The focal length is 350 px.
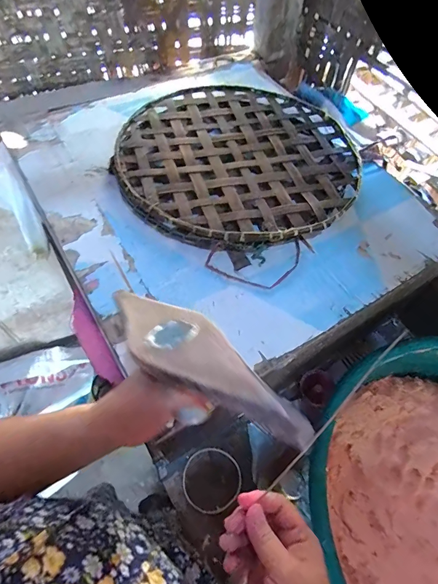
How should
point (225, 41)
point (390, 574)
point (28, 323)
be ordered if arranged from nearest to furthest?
point (390, 574)
point (225, 41)
point (28, 323)

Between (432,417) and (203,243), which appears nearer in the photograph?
(203,243)

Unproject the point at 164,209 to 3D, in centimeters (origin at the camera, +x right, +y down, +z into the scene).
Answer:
(-7.6, -11.5, 47.9)

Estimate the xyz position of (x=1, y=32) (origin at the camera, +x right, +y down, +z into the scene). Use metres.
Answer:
(-0.452, -0.540, 0.717)

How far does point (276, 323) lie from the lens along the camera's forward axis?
16.68 inches

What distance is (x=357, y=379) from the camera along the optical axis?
46.5 centimetres

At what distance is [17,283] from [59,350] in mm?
399

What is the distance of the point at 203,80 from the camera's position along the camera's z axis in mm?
697

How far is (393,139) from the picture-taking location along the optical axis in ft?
2.74

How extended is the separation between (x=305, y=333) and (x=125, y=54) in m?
0.81

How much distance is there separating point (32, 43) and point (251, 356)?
83.9 cm

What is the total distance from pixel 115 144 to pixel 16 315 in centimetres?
85.5

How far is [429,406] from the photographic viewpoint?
53.2 cm

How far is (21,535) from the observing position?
0.766ft

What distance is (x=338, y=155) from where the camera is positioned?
56.7 centimetres

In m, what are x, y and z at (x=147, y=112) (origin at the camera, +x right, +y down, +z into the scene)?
(-0.125, -0.314, 0.602)

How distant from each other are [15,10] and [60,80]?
14.5 cm

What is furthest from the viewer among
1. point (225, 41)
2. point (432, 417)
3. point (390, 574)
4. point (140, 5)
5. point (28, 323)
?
point (28, 323)

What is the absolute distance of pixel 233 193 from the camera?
20.14 inches

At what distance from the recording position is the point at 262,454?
56.3cm

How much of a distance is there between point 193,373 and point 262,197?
0.35 metres

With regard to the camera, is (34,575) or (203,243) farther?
(203,243)

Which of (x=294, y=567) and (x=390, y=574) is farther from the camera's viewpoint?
(x=390, y=574)
